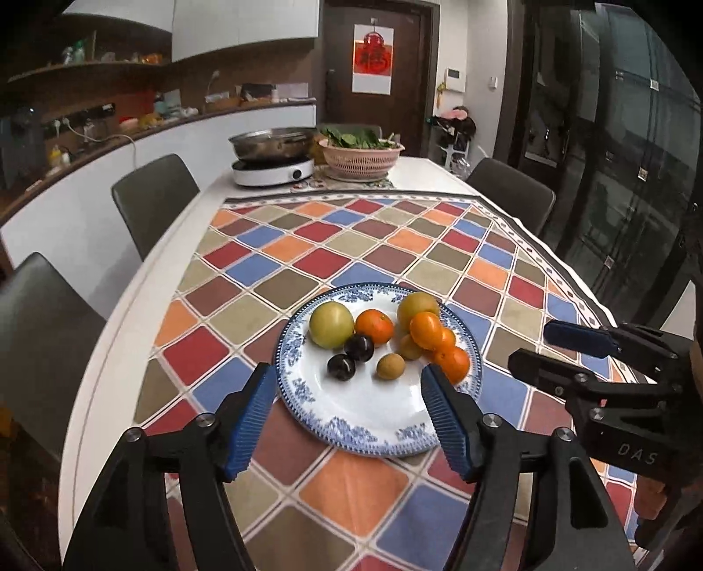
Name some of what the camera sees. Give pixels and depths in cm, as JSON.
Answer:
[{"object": "cooker", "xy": [273, 170], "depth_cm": 63.1}, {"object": "pink basket", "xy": [360, 157], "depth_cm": 63.6}, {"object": "lone orange", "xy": [372, 326], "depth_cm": 27.4}, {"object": "yellow pear", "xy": [417, 305], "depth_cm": 28.2}, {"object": "checked tablecloth", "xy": [352, 482], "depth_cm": 18.5}]

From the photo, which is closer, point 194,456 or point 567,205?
point 194,456

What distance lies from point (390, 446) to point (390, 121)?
2459 millimetres

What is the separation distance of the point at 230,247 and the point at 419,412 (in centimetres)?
40.3

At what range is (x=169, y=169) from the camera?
685mm

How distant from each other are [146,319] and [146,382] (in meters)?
0.114

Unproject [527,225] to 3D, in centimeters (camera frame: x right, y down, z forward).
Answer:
(49.9, -20.3, 61.6)

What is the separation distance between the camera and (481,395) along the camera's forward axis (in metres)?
0.247

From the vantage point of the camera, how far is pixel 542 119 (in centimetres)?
162.1

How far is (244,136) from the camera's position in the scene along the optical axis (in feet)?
2.267

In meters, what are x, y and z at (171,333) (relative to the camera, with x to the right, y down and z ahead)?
(-0.228, 0.044, 0.293)

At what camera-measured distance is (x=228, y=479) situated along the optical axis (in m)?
0.063

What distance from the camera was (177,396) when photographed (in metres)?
0.230

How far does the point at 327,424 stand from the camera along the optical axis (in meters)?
0.215

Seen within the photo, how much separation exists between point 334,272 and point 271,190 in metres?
0.414

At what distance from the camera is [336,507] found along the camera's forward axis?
0.551 ft

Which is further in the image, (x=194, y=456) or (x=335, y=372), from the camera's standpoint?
(x=335, y=372)

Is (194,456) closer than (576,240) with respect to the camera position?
Yes
